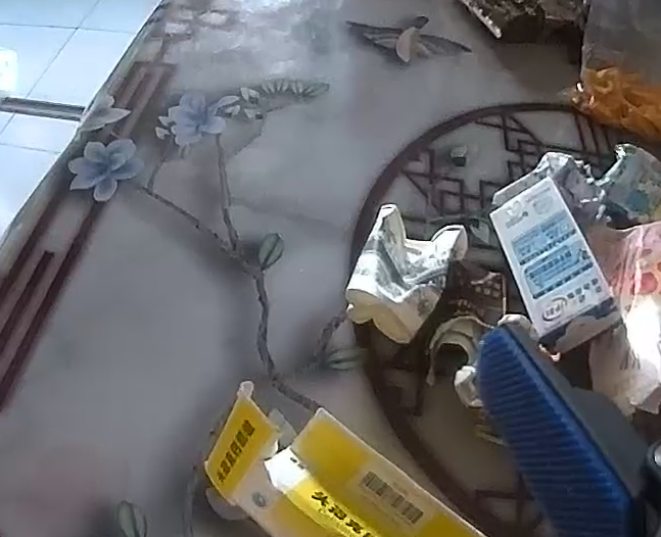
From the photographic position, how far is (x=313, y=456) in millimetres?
315

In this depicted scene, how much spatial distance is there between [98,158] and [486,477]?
363mm

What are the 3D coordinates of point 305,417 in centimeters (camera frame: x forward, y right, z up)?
(35.8, -1.2, -8.6)

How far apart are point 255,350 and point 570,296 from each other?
0.192 m

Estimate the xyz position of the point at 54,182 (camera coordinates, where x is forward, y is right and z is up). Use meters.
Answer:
(0.443, -0.209, 0.062)

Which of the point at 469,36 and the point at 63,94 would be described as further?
the point at 63,94

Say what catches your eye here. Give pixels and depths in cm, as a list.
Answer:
- blue-white milk carton (554, 255): 38.1 cm
- patterned table (186, 245): 42.2 cm
- yellow carton (360, 521): 29.5 cm

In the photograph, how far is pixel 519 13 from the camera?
1.985 feet

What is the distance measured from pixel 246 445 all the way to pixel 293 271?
151mm

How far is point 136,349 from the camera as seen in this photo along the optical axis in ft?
1.212

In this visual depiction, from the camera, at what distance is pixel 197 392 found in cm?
35.9

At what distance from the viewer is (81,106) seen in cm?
160.6

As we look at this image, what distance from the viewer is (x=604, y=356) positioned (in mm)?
358

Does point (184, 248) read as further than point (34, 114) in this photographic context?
No

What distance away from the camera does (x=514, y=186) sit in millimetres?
456

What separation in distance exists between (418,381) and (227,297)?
13.2 centimetres

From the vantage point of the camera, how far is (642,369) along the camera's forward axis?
32.7 cm

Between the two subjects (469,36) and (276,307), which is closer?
(276,307)
